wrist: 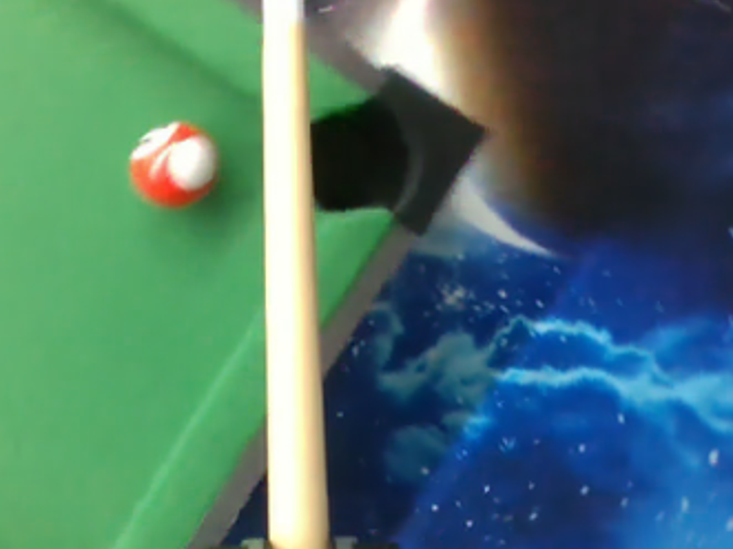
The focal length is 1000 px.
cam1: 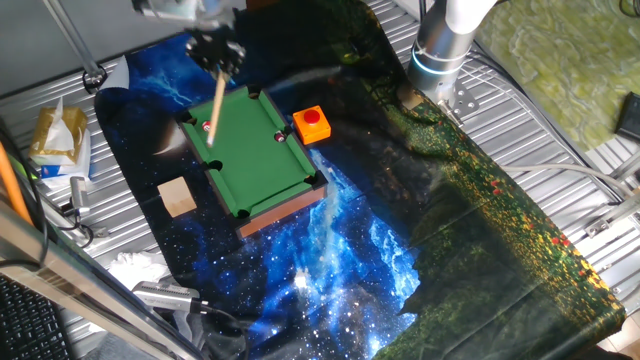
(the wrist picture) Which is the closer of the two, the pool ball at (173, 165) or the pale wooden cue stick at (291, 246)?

The pale wooden cue stick.

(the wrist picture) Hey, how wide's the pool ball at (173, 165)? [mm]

27 mm.

